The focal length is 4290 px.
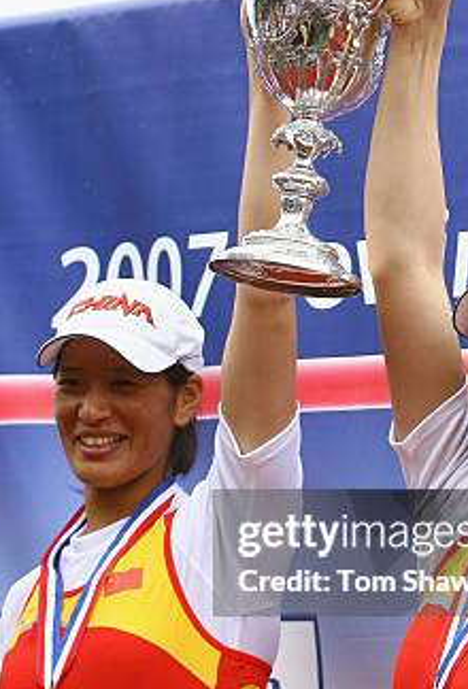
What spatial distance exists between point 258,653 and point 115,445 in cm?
46

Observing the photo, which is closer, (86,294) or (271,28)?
(271,28)

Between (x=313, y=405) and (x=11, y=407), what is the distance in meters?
0.67

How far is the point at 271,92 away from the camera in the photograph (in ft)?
17.5

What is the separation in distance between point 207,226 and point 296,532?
3.46ft

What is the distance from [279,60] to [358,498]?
4.12 feet

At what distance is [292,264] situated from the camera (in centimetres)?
491

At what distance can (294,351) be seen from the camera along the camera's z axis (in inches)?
221

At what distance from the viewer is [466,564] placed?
5.31 meters

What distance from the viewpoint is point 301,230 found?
510cm

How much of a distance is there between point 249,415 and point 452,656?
62 centimetres

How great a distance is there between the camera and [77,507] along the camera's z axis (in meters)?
6.75

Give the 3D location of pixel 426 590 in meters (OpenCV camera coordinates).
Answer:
(0.24, 0.31, 5.38)

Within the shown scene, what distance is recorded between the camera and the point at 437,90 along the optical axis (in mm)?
5960

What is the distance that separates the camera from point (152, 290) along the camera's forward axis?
6057mm

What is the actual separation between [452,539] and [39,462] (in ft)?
5.00

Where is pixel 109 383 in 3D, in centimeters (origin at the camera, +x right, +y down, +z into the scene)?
(-17, 5, 594)

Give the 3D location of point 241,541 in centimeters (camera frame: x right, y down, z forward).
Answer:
(1, 26, 564)

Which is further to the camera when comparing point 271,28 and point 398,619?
point 398,619

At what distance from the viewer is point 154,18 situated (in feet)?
22.8
